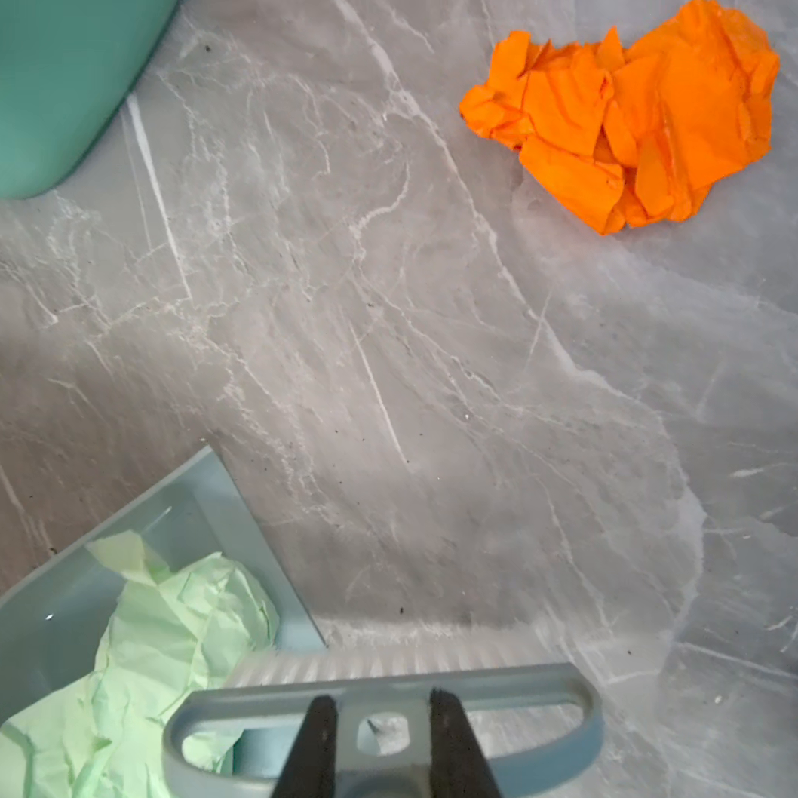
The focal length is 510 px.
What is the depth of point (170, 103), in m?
0.265
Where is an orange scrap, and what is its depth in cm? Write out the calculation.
Location: (630, 127)
Endpoints: (503, 143), (770, 93)
Apparent size = √((770 − 503)² + (143 − 93)²) = 272 px
True size ≈ 10.3 cm
Distance = focal length × true size / apparent size = 510 × 10.3 / 272 = 19.3 cm
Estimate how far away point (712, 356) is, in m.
0.201
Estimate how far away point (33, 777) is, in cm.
16.6
